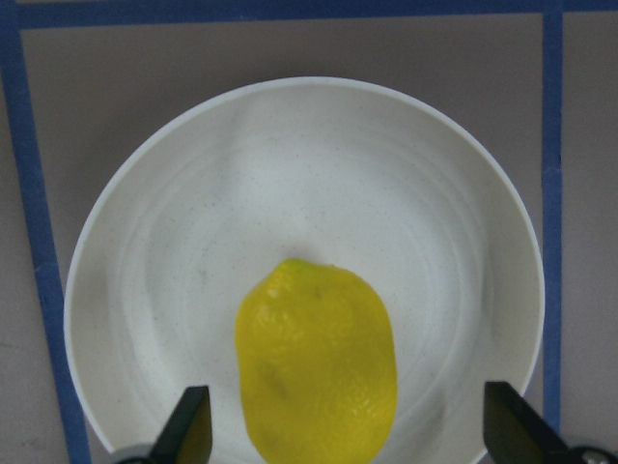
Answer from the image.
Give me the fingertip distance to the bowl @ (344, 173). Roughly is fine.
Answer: About 4 in from the bowl @ (344, 173).
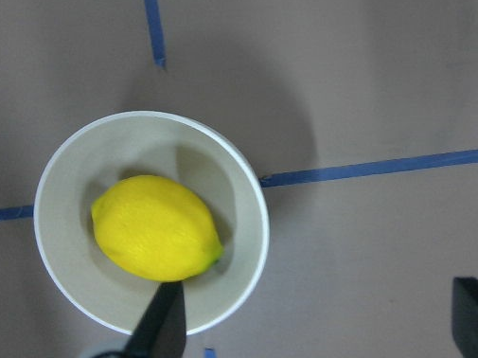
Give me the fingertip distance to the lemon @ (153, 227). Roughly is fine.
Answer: About 6 in from the lemon @ (153, 227).
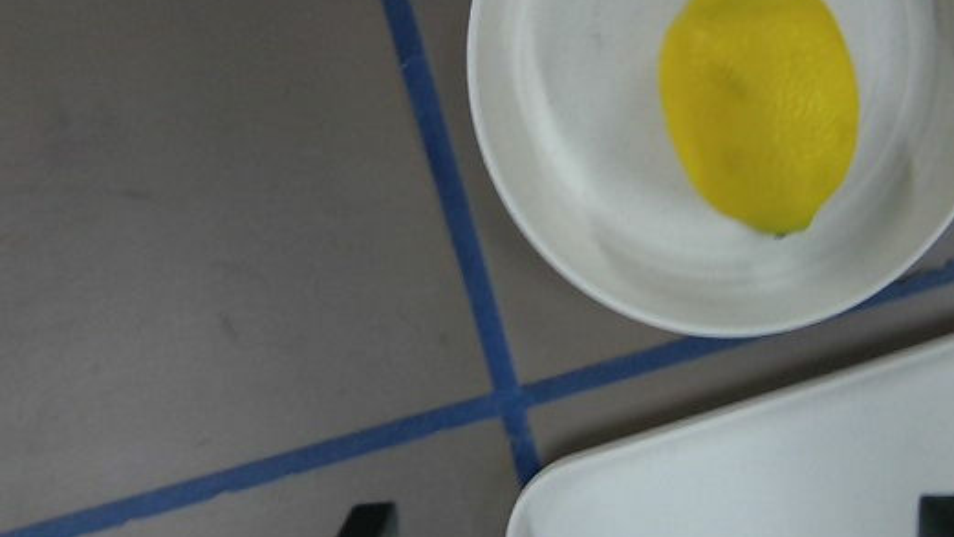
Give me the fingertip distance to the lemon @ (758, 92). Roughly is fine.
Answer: About 6 in from the lemon @ (758, 92).
